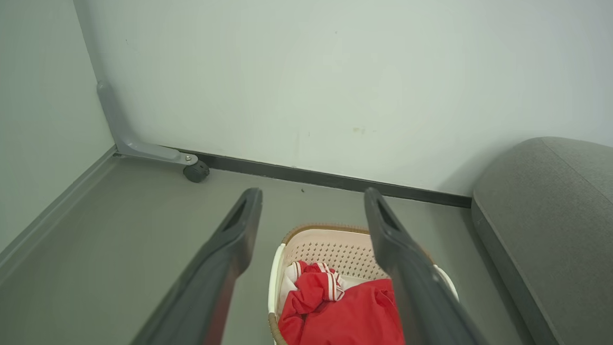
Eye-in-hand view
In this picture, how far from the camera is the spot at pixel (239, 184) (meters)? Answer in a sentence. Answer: In this image, the depth of the spot at pixel (239, 184) is roughly 0.719 m.
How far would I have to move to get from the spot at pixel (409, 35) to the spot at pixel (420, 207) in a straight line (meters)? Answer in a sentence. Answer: Going straight from the spot at pixel (409, 35) to the spot at pixel (420, 207) covers 0.486 m.
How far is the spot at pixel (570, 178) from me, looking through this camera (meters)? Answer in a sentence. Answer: Along the camera's viewing axis, the spot at pixel (570, 178) is 0.471 m out.
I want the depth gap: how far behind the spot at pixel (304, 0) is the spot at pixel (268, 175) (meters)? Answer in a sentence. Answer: In this image, the spot at pixel (268, 175) is behind the spot at pixel (304, 0) by roughly 0.260 m.
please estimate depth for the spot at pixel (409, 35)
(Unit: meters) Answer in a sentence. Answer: Seen from the camera, the spot at pixel (409, 35) lies at a depth of 0.521 m.
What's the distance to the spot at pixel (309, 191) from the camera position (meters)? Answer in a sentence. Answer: The distance from the camera to the spot at pixel (309, 191) is 0.750 m.
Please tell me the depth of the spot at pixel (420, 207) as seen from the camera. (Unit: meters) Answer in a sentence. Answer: The camera sees the spot at pixel (420, 207) at a depth of 0.779 m.
